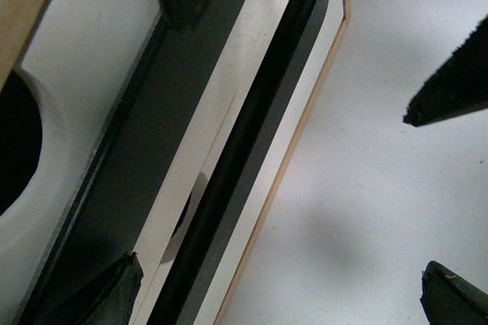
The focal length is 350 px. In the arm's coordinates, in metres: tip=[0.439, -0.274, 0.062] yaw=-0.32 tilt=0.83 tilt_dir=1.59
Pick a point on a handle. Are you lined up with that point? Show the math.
Handle: pixel (227, 179)
Going straight down, the gripper lands at: (327, 267)
Error right in the image ≈ -0.007 m
Error up in the image ≈ 0.018 m
Image right, in the arm's axes = (cos(yaw), sin(yaw)) = (cos(-0.32), sin(-0.32)) = (0.949, -0.315)
Image up, in the arm's axes = (-sin(yaw), cos(yaw)) = (0.315, 0.949)
Move = error right × image right + error up × image up = -0.007 × (0.949, -0.315) + 0.018 × (0.315, 0.949) = (-0.001, 0.019) m
New position = tip + move = (0.439, -0.274) + (-0.001, 0.019) = (0.438, -0.255) m
Length of the move = √((-0.001)² + 0.019²) = 0.019 m
Lined up (within 0.02 m)? 0.019 < 0.02, so yes
